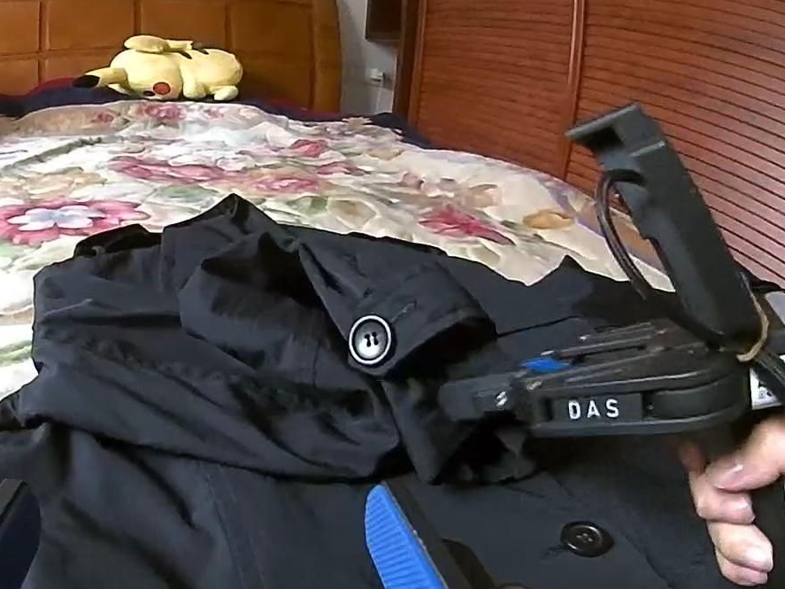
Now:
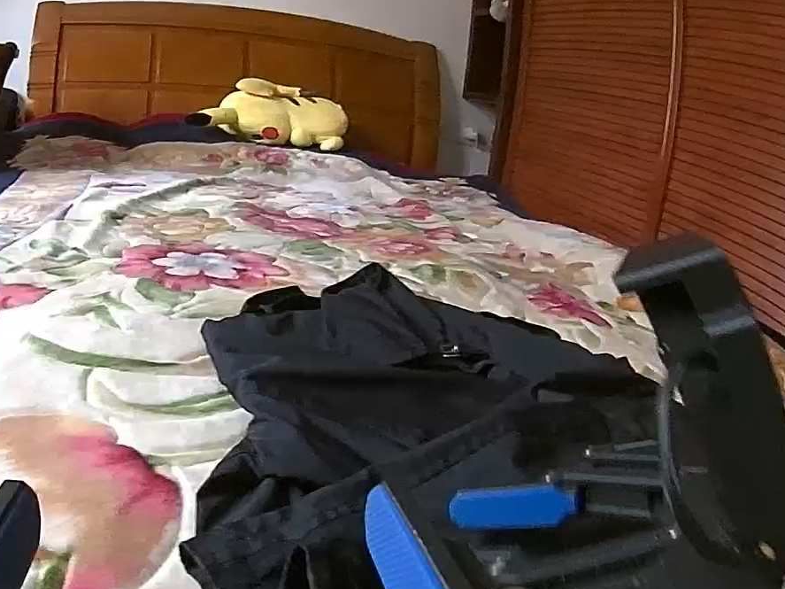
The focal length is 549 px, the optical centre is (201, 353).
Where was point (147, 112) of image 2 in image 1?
[38, 81]
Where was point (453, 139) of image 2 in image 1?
[358, 80]
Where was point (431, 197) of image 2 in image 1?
[331, 136]
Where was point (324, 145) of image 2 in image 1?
[218, 95]
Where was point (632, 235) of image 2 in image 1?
[545, 157]
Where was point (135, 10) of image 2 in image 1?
out of view
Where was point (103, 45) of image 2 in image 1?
out of view
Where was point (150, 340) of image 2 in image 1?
out of view
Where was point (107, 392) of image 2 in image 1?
out of view
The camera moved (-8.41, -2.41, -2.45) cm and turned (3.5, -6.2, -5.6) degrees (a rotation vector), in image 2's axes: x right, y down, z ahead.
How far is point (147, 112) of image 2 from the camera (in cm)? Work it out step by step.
Match in image 1: (38, 81)
Lens distortion: too large to triangulate
Estimated depth ≈ 164.8 cm
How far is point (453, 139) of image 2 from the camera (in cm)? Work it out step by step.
Match in image 1: (358, 80)
Lens distortion: too large to triangulate
Estimated depth ≈ 184.8 cm
